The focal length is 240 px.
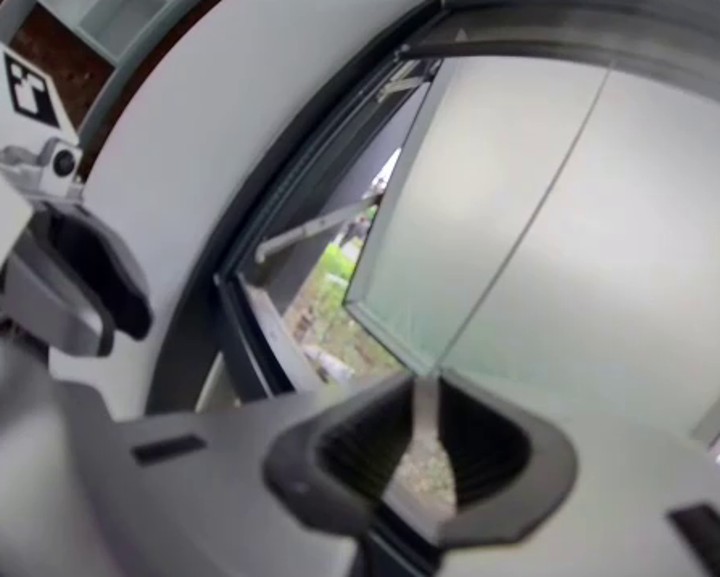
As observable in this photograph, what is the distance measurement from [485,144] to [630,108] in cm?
29.3

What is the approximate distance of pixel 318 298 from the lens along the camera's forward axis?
7.298 feet

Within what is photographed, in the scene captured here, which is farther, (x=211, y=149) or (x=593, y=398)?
(x=211, y=149)

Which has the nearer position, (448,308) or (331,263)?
(448,308)

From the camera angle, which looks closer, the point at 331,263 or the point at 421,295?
the point at 421,295

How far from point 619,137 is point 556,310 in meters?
0.33

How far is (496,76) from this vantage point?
13.78 inches

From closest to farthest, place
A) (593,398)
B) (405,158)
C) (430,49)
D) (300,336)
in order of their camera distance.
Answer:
(593,398) < (430,49) < (405,158) < (300,336)

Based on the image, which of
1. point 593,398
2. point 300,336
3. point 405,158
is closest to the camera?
point 593,398

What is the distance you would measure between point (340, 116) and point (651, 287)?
1.980 feet

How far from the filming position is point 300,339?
225.0 centimetres

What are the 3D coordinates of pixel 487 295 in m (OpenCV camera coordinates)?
(0.233, 0.018, 0.409)

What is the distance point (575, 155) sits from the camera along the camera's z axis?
26.7 cm

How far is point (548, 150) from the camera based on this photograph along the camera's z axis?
30.2 centimetres

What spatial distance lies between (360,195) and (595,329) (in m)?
0.58

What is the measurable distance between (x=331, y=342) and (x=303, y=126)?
1882 millimetres

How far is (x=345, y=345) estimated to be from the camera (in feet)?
6.62

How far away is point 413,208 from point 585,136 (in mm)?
391

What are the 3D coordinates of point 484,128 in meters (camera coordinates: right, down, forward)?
(0.244, -0.333, 0.389)

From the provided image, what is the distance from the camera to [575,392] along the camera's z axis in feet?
0.96

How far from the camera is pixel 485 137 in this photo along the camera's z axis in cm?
38.9

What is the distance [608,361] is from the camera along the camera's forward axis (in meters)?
0.25

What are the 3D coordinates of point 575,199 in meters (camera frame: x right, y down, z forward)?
(0.350, -0.142, 0.279)
